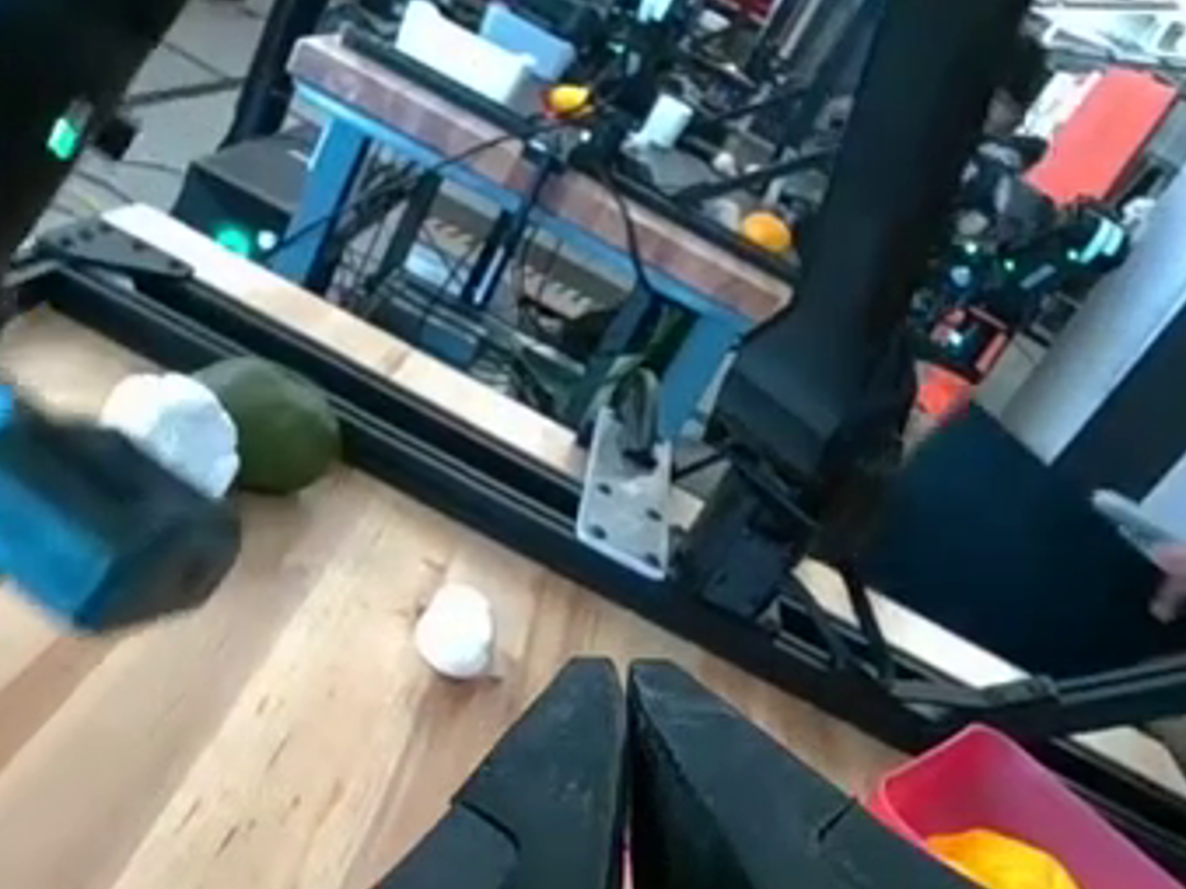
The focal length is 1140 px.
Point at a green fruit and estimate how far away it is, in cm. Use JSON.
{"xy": [278, 404], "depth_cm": 47.6}
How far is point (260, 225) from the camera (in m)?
2.042
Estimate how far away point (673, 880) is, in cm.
8.2
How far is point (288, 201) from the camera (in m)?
2.049
